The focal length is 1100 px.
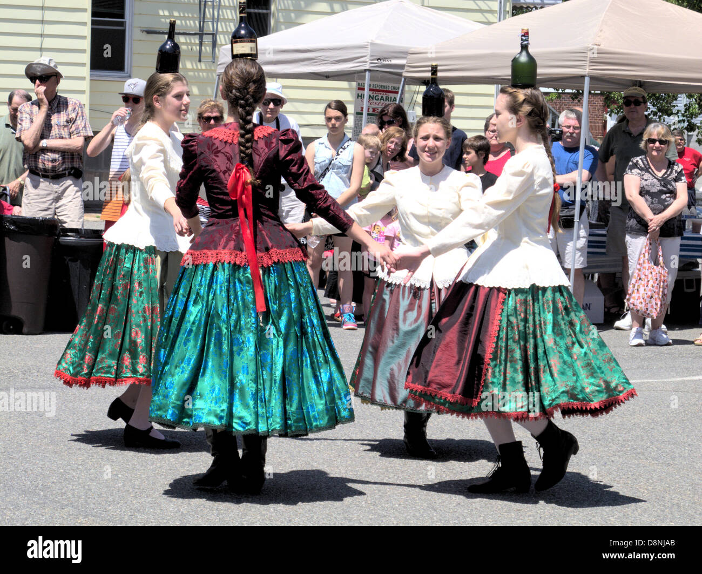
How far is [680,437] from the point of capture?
21.1 feet

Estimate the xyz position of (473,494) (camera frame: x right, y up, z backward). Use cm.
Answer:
(57, -96, -509)

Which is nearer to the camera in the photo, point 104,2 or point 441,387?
point 441,387

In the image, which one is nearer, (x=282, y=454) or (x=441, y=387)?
(x=441, y=387)

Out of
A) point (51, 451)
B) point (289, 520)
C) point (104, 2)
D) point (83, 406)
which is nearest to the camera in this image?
point (289, 520)

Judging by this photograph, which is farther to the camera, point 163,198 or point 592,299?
point 592,299

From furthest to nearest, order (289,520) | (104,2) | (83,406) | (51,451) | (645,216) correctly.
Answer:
(104,2) → (645,216) → (83,406) → (51,451) → (289,520)

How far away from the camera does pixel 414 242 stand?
595cm

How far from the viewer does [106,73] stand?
18.8m

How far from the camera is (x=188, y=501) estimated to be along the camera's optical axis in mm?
4816

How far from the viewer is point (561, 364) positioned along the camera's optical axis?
480 cm

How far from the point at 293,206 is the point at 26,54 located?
8537 mm

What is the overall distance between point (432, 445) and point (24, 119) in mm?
5830

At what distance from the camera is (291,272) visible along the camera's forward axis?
4852 mm

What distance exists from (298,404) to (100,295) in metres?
1.69

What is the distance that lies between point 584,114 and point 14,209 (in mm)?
5547

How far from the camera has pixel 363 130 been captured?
11.3 m

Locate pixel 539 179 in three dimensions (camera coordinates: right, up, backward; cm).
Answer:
(85, 48, -494)

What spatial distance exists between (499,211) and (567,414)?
937mm

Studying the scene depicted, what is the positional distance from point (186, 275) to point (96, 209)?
48.3 feet

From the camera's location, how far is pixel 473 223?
16.1ft

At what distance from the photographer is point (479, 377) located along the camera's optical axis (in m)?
4.84

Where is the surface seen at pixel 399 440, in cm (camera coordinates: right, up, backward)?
(28, -87, -628)
